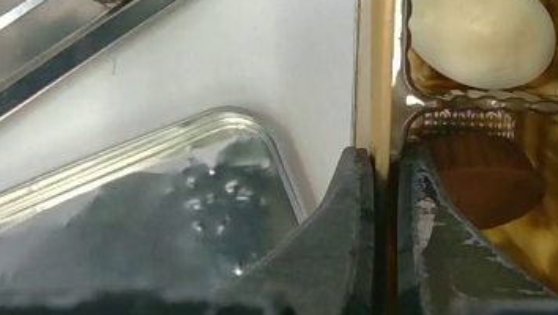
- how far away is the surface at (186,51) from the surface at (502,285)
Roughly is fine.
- 23 centimeters.
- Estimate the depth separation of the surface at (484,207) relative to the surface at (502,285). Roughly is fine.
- 8 centimeters.
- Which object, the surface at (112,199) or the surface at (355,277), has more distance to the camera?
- The surface at (112,199).
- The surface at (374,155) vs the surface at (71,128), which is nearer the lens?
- The surface at (374,155).
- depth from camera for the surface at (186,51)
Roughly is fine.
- 29 centimeters.
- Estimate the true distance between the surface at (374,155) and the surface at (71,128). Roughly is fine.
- 19 centimeters.
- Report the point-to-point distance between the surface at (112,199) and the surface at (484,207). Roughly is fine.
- 17 centimeters.
